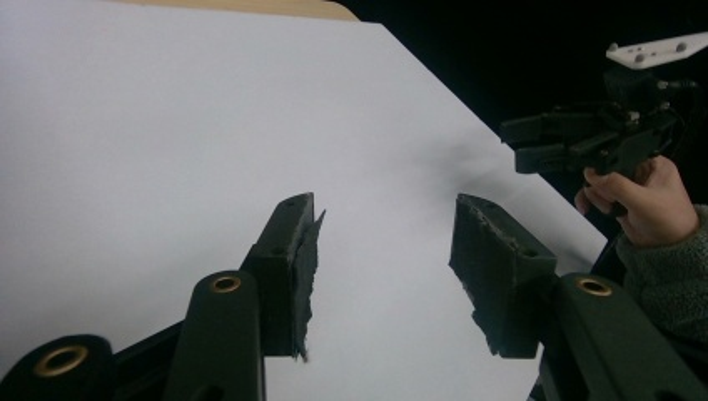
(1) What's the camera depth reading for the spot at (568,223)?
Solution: 19.2 inches.
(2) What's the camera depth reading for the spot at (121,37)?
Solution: 12.6 inches.
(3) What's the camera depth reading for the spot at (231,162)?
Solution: 11.4 inches.
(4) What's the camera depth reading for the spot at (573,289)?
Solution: 2.6 inches.
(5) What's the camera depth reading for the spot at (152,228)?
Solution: 9.0 inches.
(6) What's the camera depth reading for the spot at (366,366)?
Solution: 9.3 inches.
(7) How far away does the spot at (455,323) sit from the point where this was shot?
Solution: 11.5 inches.
